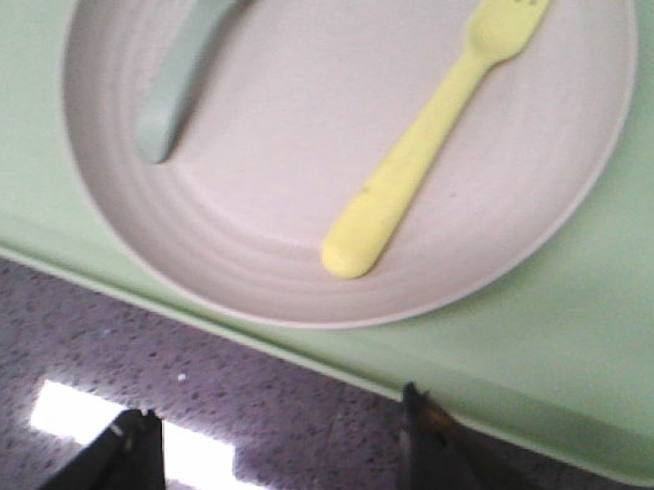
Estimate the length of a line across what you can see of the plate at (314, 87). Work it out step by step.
Real size ≈ 19.9 cm
Edge pixels: (76, 163), (605, 163)
Size in pixels = 605 − 76 = 529 px
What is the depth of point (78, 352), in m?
0.263
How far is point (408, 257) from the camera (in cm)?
24.3
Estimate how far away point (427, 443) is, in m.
0.096
